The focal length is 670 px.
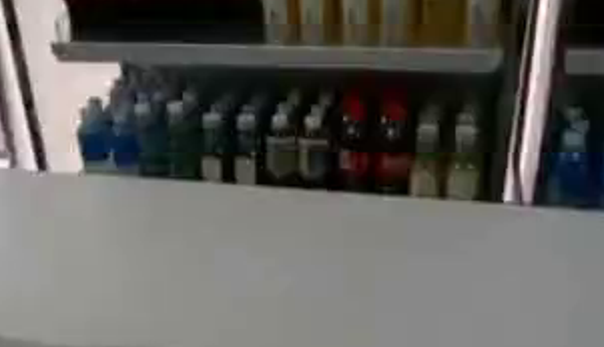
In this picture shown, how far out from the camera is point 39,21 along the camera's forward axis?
2075 millimetres

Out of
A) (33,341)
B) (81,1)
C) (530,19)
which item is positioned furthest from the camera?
(81,1)

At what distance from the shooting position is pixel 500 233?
47.4 centimetres

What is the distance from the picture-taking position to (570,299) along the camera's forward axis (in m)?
0.398

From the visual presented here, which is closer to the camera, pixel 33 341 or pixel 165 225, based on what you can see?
pixel 33 341

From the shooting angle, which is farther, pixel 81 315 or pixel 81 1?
pixel 81 1

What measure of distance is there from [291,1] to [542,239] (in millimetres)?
884

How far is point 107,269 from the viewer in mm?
439

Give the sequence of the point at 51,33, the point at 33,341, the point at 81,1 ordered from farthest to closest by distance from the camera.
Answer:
the point at 51,33 > the point at 81,1 > the point at 33,341

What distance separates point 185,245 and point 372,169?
869 millimetres

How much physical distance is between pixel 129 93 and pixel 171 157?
0.251 metres

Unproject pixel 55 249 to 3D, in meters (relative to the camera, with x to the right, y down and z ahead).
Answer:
(-0.179, 0.055, 0.468)

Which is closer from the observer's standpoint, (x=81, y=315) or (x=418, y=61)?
(x=81, y=315)

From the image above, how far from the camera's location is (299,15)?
1.260 m

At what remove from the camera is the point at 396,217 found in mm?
496

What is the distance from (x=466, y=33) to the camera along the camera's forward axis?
119.8 cm

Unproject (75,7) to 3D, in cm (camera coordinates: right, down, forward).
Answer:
(-46.5, -33.8, 136.9)

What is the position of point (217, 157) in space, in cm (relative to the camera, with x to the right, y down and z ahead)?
(-17.7, -3.1, 138.7)

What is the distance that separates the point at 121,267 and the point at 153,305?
0.055 m

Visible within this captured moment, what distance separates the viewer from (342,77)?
4.774ft

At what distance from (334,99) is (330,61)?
7.24 inches

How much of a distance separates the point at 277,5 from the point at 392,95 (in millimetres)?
282

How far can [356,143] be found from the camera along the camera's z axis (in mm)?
1298
